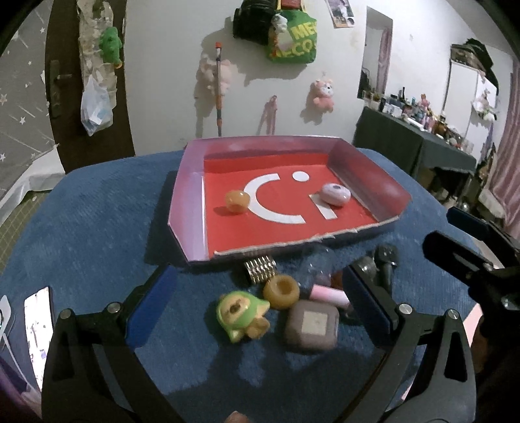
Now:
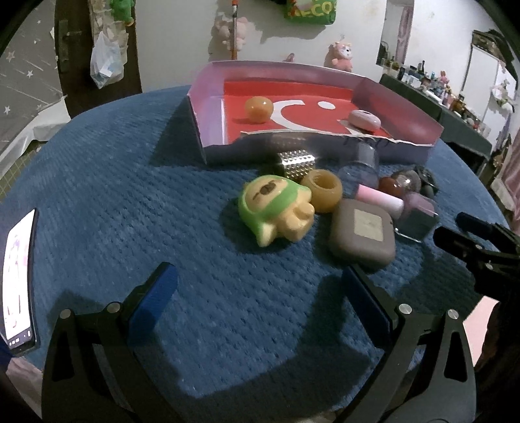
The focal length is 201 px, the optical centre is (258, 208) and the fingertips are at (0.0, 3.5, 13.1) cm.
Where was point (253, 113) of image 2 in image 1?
[232, 206]
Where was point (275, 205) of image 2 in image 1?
[239, 321]
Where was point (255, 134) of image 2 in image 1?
[226, 254]
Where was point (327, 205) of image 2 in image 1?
[284, 305]
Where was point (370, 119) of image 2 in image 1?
[340, 195]
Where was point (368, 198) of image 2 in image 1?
[320, 297]
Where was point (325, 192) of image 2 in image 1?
[282, 298]
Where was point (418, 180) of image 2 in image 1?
[373, 267]
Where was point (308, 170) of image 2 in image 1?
[271, 275]
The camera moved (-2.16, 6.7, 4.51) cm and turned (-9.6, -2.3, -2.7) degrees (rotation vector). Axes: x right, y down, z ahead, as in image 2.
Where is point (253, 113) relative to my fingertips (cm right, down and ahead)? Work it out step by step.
In image 1: (232, 206)
Lens distortion: too large to triangulate
Depth by eye ≈ 22.8 cm
Right of the camera ≈ -0.5 cm
Down from the camera ≈ -11.6 cm
From the fingertips = (right, down, depth) - fingertips = (-0.5, -11.6, 22.8) - (0.0, 3.5, 13.1) = (-0.5, -15.1, 9.7) cm
Between the fingers? no
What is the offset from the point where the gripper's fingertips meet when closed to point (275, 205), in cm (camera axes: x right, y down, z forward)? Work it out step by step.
In image 1: (239, 321)
Lens distortion: too large to triangulate
Depth by eye ≈ 11.1 cm
Right of the camera = (x - centre x) * depth / focal length = (275 - 258) * 11.1 / 201 = 0.9 cm
Down from the camera = (y - centre y) * depth / focal length = (205 - 208) * 11.1 / 201 = -0.2 cm
From the fingertips = (right, down, depth) - fingertips = (0.9, -0.2, 11.1) - (0.0, 3.5, 13.1) = (0.9, -3.7, -2.0) cm
Between the fingers? no
